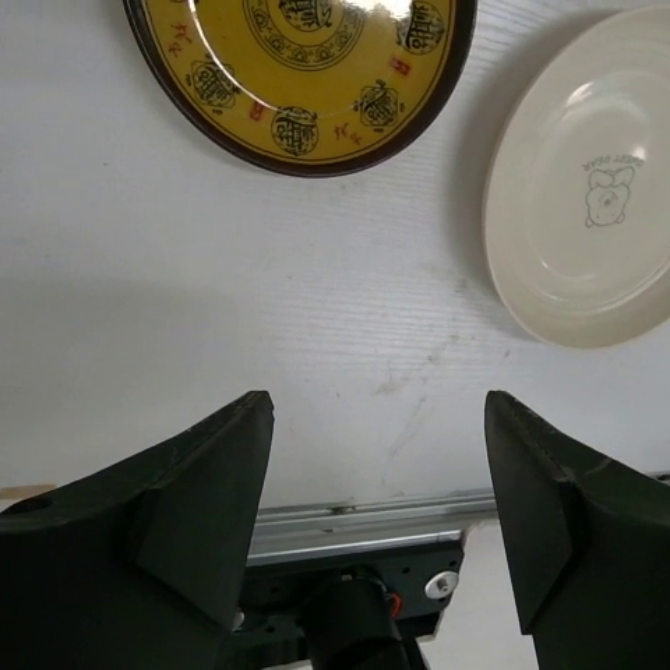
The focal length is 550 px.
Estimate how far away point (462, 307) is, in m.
0.34
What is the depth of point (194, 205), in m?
0.26
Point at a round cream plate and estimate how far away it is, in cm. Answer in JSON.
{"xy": [623, 182], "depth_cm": 33.4}
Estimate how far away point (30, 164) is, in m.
0.23
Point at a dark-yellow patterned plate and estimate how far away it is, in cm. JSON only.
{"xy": [306, 87], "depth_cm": 25.0}
